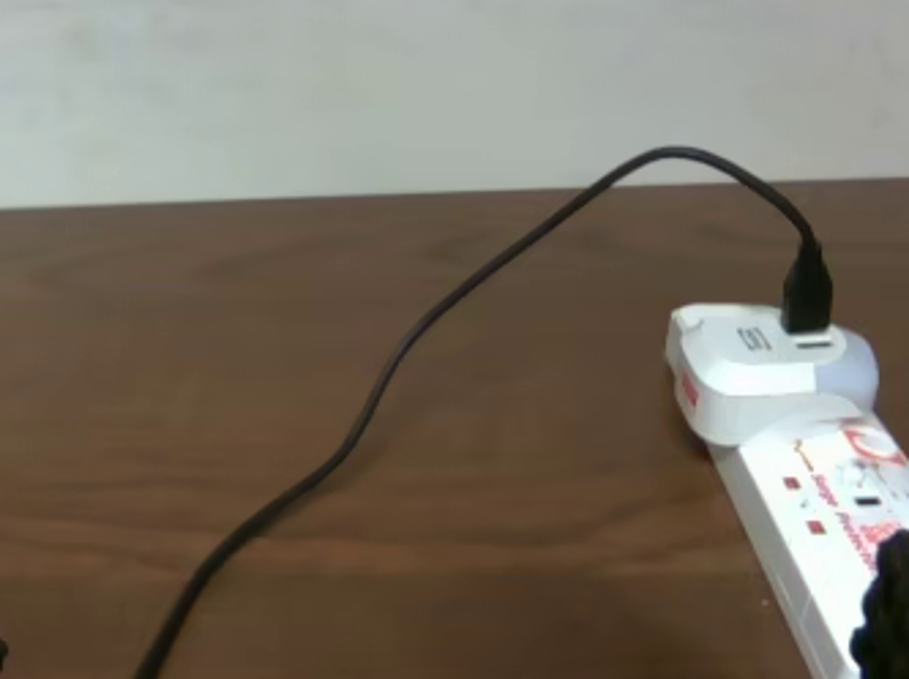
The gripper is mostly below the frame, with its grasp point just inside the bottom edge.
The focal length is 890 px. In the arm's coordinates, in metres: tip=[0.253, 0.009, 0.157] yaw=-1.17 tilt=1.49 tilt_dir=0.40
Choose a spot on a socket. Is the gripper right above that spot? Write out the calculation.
Socket: at (831, 533)
Going straight down, the gripper lands: below the picture
Gap right in the picture: about 0.142 m
Gap up in the picture: about 0.157 m
Picture right, in the arm's axes = (cos(yaw), sin(yaw)) = (cos(-1.17), sin(-1.17)) = (0.390, -0.921)
Picture up, in the arm's axes = (-sin(yaw), cos(yaw)) = (0.921, 0.390)
Move = gap right * picture right + gap up * picture up = 0.142 * (0.390, -0.921) + 0.157 * (0.921, 0.390) = (0.200, -0.070) m
New position = tip + move = (0.253, 0.009) + (0.200, -0.070) = (0.453, -0.061) m
Distance to move = sqrt(0.200^2 + (-0.070)^2) = 0.212 m
Lined up (within 0.02 m)? 0.212 >= 0.02, so no
